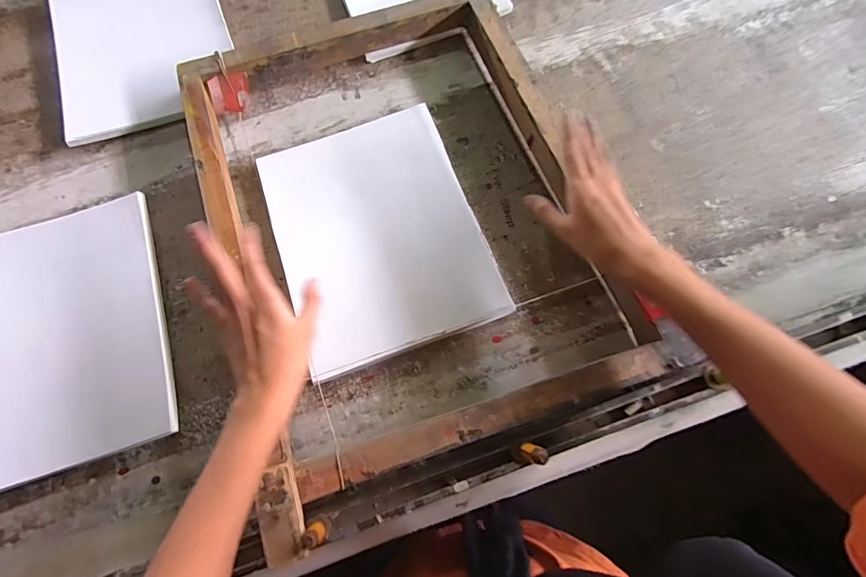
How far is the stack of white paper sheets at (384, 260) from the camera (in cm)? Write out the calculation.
Endpoints: (343, 131), (415, 346)
Physical size ≈ 25.4 cm
Apparent size = √((415 - 343)² + (346 - 131)²) = 227 px
Focal length ≈ 440 px
Depth = focal length × physical size / apparent size = 440 × 25.4 / 227 = 49.2 cm
